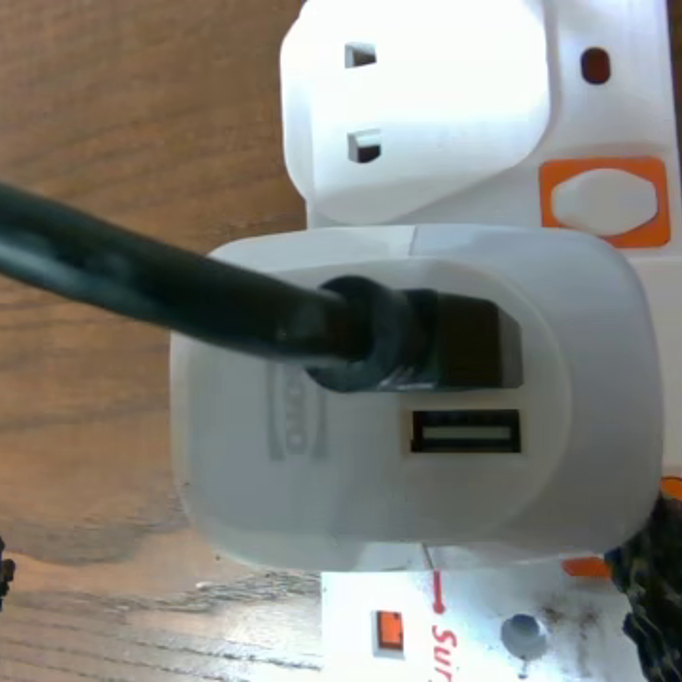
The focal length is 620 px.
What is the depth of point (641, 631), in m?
0.087
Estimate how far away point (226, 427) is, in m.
0.088
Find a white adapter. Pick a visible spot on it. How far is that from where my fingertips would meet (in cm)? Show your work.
Where the fingertips would meet: pixel (279, 564), depth ≈ 9.5 cm
White adapter: pixel (338, 482), depth ≈ 8.2 cm
Ahead = object depth - fingertip depth = 8.2 - 9.5 = -1.3 cm
Right of the fingertips ≈ 0.8 cm
Down from the fingertips ≈ -1.6 cm
Total distance = √(ahead² + right² + down²) = √((-1.3)² + 0.8² + (-1.6)²) = 2.2 cm
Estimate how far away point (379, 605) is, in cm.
11.3
